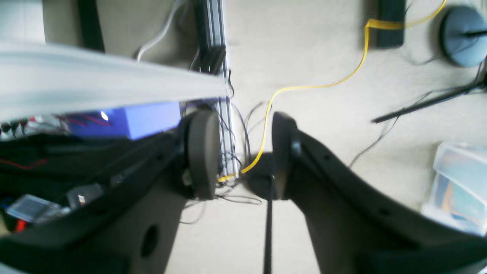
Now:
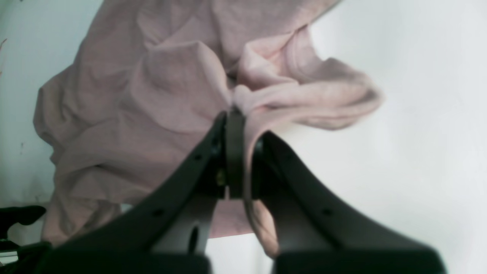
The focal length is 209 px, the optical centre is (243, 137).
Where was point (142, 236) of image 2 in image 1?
on the gripper
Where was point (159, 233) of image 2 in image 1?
on the gripper
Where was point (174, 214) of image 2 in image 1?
on the gripper
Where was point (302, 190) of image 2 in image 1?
on the gripper
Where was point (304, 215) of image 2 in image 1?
on the gripper
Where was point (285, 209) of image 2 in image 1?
on the gripper
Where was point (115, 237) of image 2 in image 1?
on the gripper
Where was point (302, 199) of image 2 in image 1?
on the gripper
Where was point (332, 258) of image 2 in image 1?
on the gripper
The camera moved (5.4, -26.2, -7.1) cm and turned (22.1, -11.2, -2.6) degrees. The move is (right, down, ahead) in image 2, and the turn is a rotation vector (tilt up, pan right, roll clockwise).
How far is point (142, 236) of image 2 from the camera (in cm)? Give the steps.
Same point in image 1: it moves with the camera, so can't triangulate
Depth by eye ~ 5.0 cm
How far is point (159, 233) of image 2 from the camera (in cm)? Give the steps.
Same point in image 1: it moves with the camera, so can't triangulate
Depth by eye ~ 5.1 cm
